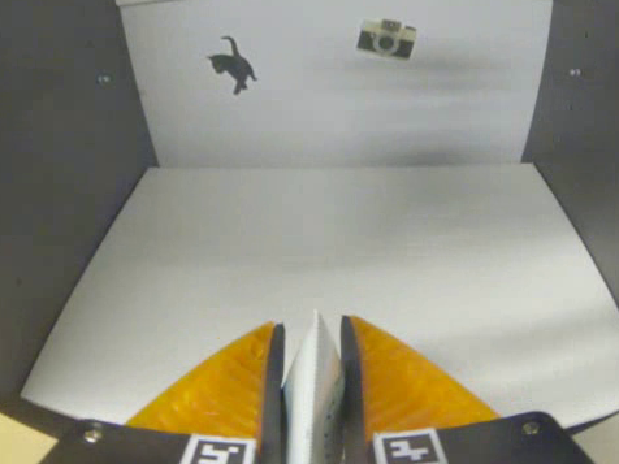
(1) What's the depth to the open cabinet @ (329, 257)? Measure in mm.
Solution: Roughly 264 mm
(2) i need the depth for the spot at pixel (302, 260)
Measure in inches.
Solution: Roughly 10.3 in
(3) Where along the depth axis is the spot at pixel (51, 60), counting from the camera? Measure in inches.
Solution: Roughly 8.1 in
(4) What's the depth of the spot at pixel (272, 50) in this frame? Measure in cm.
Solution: Roughly 29.2 cm
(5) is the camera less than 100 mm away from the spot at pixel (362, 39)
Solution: Nope
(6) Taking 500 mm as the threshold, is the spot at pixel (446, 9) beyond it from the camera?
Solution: Nope
